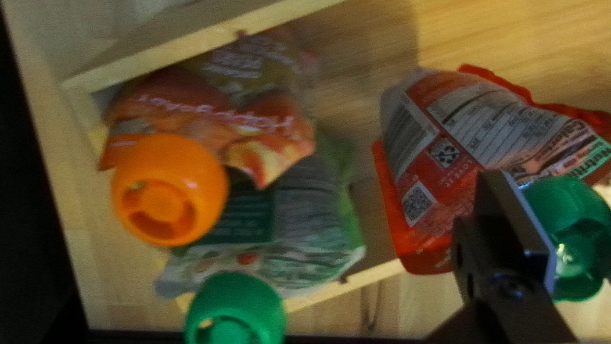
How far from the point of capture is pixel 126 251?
398 millimetres

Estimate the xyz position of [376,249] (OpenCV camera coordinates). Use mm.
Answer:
(33, 36, 282)

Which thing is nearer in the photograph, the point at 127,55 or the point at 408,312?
the point at 127,55

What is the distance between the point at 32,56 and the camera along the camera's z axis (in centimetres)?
34.4

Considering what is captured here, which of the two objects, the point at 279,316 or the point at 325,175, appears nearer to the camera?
the point at 279,316

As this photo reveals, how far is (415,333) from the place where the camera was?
1.328ft

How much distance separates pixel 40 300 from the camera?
0.61 m

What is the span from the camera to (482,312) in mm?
111

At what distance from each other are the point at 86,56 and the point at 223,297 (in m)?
0.20

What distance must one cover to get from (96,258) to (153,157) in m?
0.26

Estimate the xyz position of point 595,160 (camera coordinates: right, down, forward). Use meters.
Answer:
(0.087, -0.003, 0.180)

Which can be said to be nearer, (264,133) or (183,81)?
(264,133)

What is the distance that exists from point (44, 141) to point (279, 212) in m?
0.18

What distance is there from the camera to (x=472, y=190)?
0.614ft

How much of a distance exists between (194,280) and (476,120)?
120 mm

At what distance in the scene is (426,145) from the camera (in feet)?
0.69

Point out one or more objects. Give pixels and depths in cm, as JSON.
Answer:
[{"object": "green-capped pouch", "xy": [277, 230], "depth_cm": 24.8}, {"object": "red pouch", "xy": [474, 150], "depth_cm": 19.6}, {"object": "orange-capped pouch", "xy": [212, 121], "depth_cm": 21.8}]

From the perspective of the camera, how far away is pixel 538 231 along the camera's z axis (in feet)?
0.41
